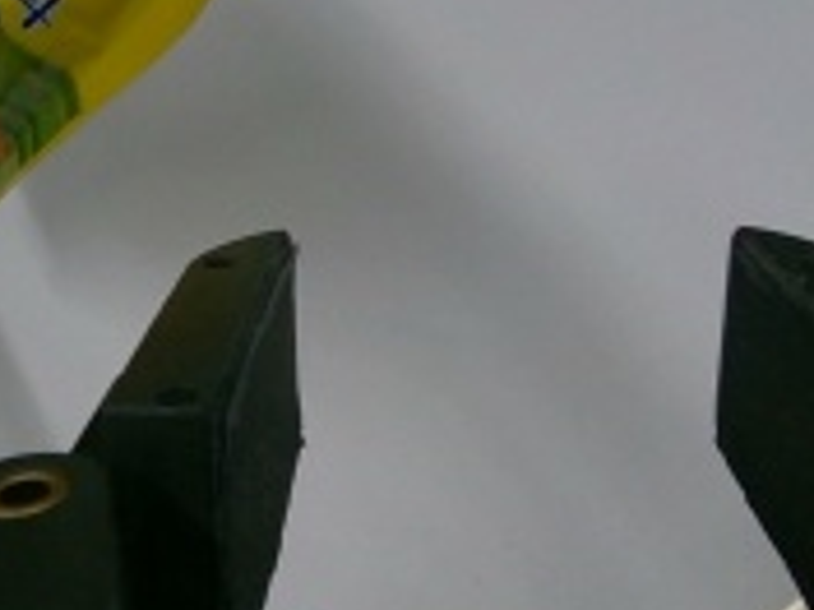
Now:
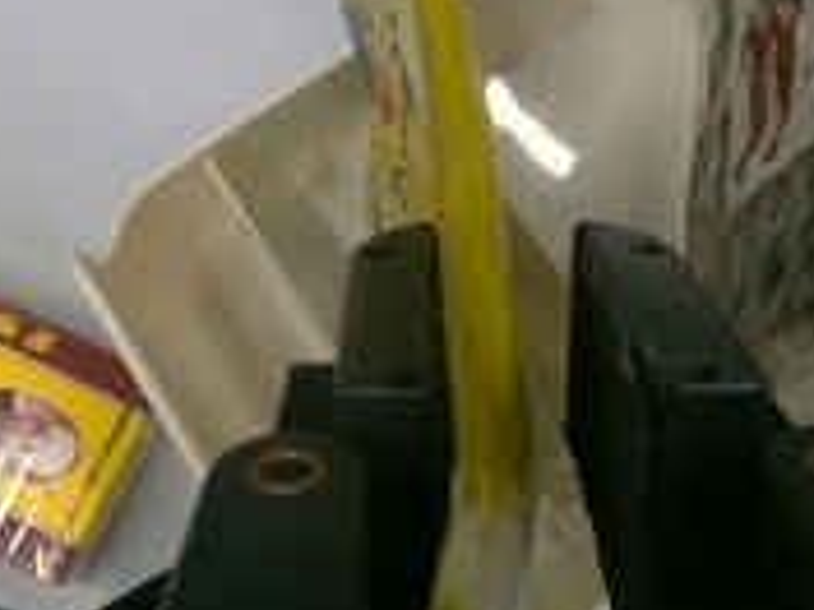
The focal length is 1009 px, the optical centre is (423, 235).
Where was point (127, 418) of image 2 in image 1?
out of view
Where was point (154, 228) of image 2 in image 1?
out of view
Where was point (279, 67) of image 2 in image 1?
hidden
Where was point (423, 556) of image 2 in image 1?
on the gripper
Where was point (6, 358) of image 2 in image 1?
out of view
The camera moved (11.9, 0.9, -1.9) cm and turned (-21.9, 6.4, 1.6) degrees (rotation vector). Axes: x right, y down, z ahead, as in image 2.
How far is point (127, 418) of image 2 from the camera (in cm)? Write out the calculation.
Same point in image 1: out of view, so can't triangulate
Depth: about 26.6 cm
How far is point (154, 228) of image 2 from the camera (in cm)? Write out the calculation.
Same point in image 1: out of view, so can't triangulate
Depth: about 26.0 cm
